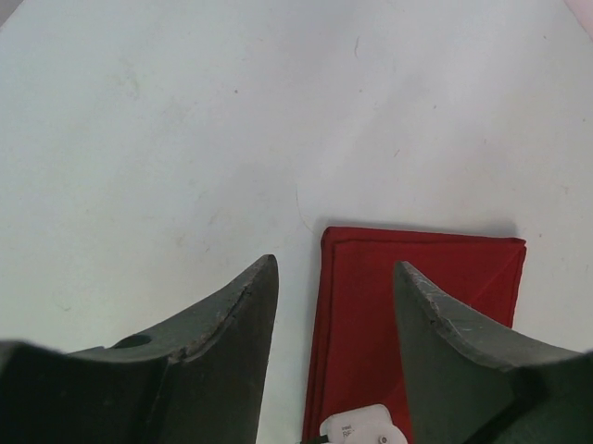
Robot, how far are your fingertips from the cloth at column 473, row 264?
around 31.7 cm
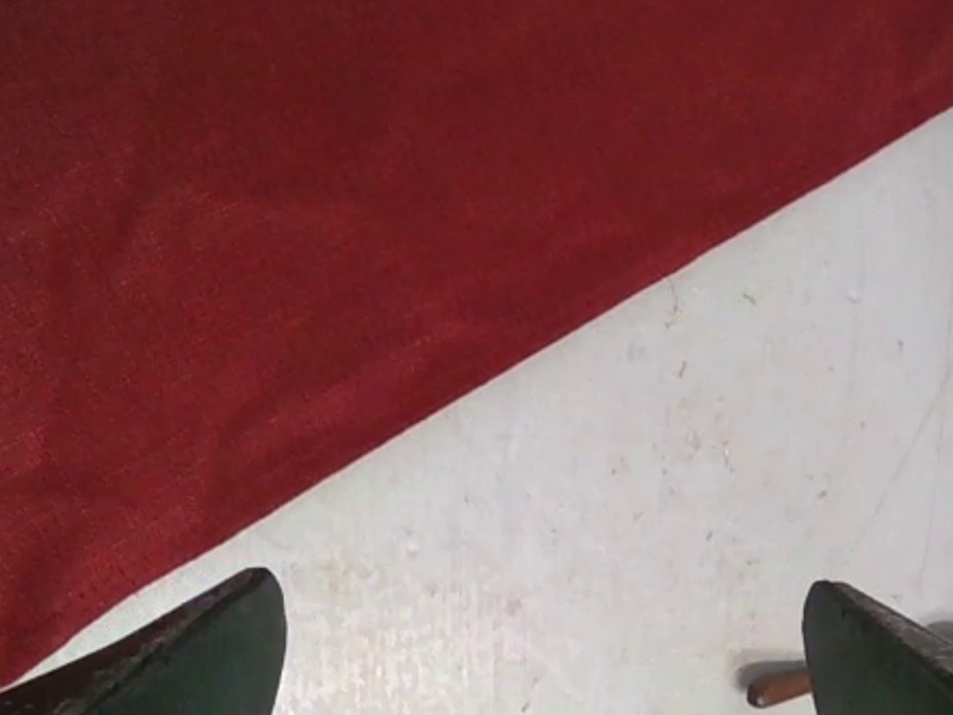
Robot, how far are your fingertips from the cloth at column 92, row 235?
around 13.4 cm
